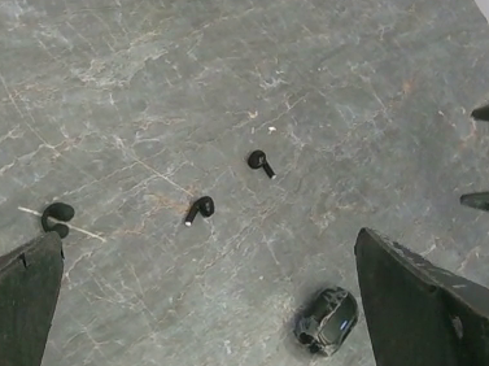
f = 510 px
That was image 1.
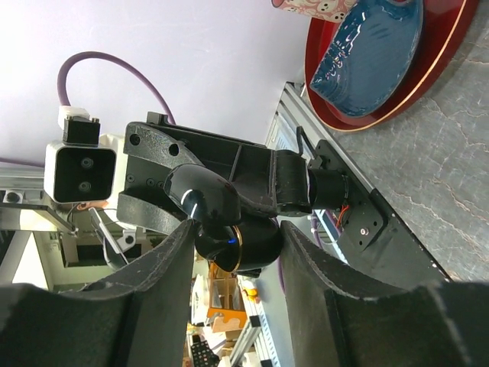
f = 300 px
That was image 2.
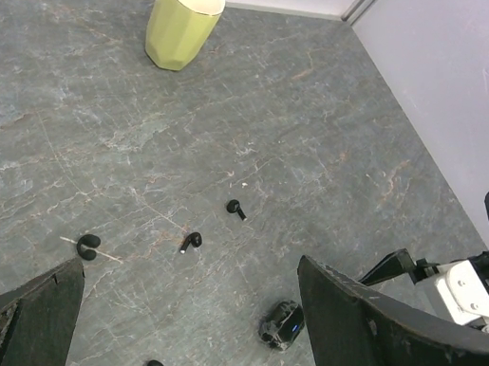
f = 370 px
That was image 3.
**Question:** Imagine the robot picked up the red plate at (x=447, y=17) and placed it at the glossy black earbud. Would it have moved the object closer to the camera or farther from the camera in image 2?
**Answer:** closer

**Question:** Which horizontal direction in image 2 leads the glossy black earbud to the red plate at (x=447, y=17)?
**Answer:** right

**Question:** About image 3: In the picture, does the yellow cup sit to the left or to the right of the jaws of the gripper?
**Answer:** left

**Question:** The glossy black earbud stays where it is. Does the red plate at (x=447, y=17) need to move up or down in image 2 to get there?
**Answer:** down

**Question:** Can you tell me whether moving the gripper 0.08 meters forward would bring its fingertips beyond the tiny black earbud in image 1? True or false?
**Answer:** False.

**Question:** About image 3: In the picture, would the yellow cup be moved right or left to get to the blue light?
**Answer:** right

